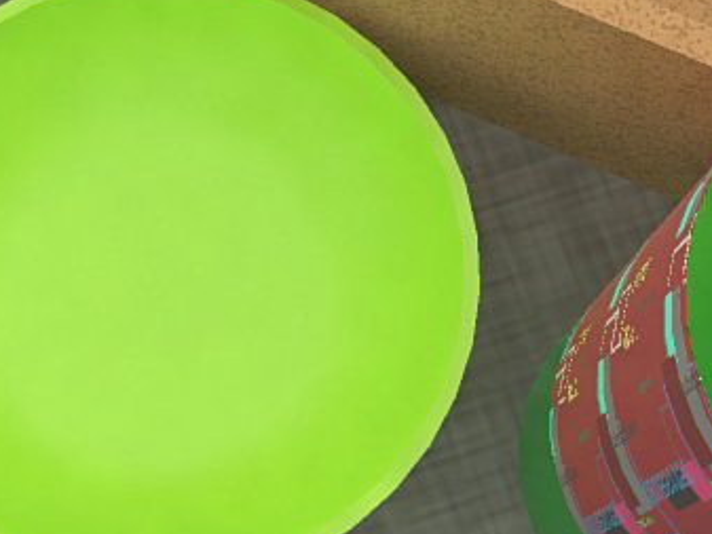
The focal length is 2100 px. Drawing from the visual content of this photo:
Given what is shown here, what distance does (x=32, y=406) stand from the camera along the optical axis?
1.381 feet

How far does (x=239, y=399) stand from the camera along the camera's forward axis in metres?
0.42

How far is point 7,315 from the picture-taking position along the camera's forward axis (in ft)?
1.40

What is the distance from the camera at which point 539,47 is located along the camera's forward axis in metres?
0.40

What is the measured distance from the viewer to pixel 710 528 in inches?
12.33

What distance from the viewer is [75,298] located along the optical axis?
427 mm

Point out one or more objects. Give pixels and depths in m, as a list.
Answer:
- bowl (157, 279): 0.429 m

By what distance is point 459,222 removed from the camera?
16.05 inches
